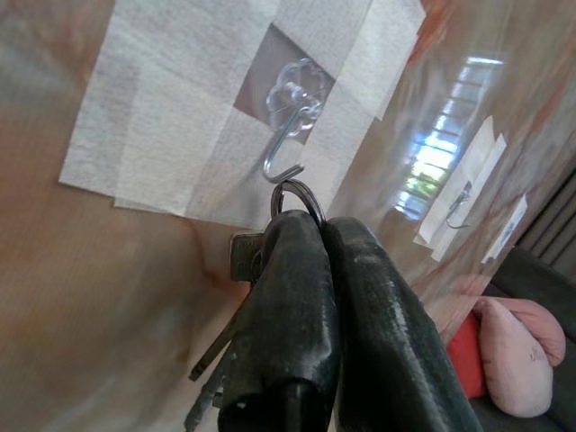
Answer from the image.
Of the two, pixel (175, 289) and pixel (337, 175), the one nearest the camera is pixel (175, 289).
